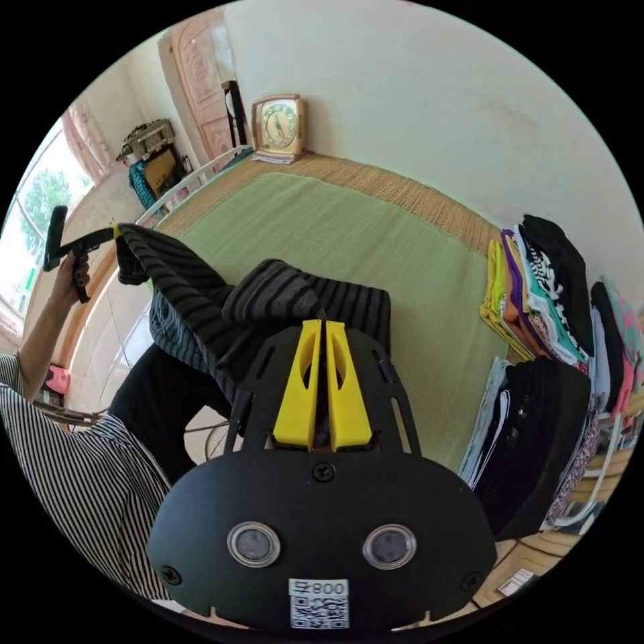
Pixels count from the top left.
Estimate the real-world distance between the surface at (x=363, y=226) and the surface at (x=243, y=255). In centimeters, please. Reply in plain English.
Somewhere around 34.3 centimetres.
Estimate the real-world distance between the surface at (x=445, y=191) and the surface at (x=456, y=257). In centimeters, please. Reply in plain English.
Around 36.2 centimetres, point to point.
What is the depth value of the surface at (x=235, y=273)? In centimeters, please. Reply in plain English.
It's about 44.8 centimetres away.
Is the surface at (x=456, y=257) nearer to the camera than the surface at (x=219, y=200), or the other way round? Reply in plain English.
That would be the surface at (x=456, y=257).
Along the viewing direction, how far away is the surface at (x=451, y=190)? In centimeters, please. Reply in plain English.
The surface at (x=451, y=190) sits about 51.4 centimetres away.
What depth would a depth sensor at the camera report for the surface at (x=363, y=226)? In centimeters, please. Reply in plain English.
Roughly 48.2 centimetres from the viewpoint.
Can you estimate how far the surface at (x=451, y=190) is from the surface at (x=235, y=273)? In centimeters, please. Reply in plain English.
82.2 centimetres
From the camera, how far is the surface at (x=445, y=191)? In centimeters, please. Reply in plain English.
Around 53.3 centimetres.
